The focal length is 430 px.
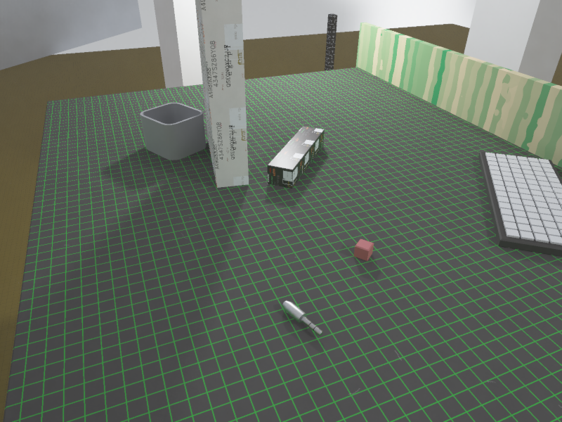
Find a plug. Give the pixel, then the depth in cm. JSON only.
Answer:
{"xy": [300, 316], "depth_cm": 48.8}

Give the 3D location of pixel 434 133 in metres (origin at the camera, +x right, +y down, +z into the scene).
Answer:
(0.344, -0.174, 0.959)

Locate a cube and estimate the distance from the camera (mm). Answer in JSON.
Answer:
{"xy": [363, 250], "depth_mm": 580}

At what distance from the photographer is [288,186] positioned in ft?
2.460

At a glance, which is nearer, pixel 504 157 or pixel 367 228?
pixel 367 228

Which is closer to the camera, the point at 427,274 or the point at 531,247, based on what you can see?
the point at 427,274

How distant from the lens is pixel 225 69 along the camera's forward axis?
2.111 feet

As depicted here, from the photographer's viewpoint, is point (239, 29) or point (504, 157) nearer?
point (239, 29)

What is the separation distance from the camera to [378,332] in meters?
0.485

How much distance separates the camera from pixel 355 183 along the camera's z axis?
766mm

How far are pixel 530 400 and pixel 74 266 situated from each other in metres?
0.555

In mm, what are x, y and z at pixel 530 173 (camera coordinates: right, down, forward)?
(447, -68, 769)

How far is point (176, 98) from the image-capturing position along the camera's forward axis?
1139mm

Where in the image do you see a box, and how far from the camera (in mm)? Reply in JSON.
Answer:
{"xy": [295, 157], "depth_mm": 769}

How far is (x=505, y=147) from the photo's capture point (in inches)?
35.44

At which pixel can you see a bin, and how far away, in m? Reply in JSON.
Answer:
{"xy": [175, 134], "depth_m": 0.813}

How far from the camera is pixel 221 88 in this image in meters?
0.658

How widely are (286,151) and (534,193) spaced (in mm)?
425

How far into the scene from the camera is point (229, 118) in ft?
2.252

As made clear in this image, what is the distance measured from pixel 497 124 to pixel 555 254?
43.7 cm

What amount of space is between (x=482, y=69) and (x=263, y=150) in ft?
1.720
